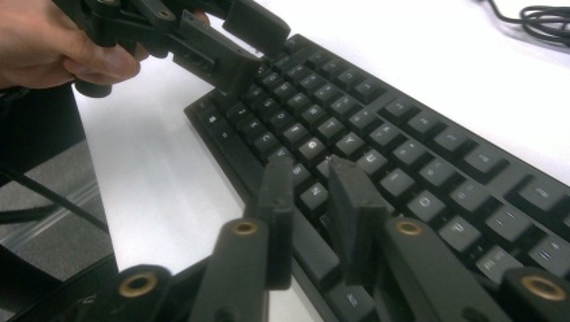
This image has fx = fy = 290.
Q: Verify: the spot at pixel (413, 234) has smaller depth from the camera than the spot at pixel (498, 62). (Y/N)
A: Y
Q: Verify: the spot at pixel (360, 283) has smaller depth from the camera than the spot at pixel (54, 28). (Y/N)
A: Y
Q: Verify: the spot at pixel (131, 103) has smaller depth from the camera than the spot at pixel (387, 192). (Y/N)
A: N
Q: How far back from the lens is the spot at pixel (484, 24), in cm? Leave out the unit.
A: 24.4
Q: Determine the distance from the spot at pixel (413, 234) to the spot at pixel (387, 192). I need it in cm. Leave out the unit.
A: 9.3
